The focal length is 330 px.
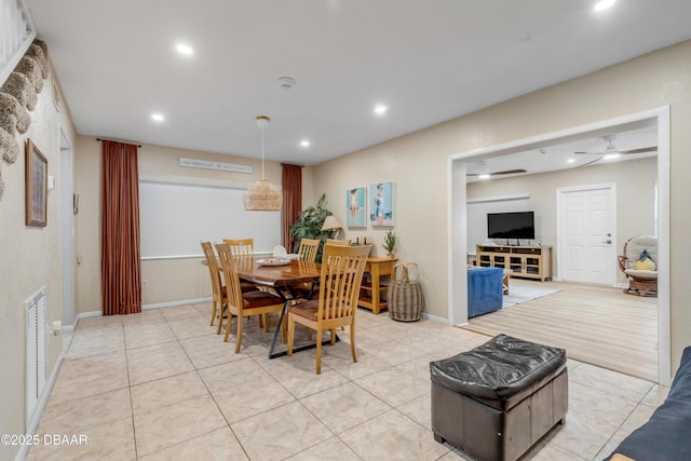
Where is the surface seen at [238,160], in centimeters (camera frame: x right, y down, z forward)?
(-188, -123, 573)

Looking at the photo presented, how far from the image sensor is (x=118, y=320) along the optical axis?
434 centimetres

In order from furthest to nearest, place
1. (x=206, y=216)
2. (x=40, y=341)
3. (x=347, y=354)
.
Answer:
(x=206, y=216) → (x=347, y=354) → (x=40, y=341)

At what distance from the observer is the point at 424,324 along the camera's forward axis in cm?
407

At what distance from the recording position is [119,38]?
2.27 m

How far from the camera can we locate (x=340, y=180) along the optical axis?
591 centimetres

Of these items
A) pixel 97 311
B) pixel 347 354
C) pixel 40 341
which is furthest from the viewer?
pixel 97 311

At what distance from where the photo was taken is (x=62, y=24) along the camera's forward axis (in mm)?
2115

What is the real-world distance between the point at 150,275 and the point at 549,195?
26.5 ft

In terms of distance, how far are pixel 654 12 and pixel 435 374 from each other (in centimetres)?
257

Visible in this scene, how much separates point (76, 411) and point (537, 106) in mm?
4442

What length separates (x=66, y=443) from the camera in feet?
5.98

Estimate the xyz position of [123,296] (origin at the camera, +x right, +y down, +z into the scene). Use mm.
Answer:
(-3127, 928, 4609)

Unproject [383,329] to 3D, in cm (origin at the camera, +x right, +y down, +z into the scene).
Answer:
(45, 117, 384)

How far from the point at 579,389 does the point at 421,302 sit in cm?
197

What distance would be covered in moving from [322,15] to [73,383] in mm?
3226

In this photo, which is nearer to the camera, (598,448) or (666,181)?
(598,448)

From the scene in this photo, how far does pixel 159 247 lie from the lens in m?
5.05

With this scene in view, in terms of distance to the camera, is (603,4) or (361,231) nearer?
(603,4)

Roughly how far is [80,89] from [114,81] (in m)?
0.45

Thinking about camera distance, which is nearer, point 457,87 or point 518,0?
point 518,0

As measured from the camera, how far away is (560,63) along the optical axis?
2631mm

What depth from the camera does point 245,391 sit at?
7.82ft
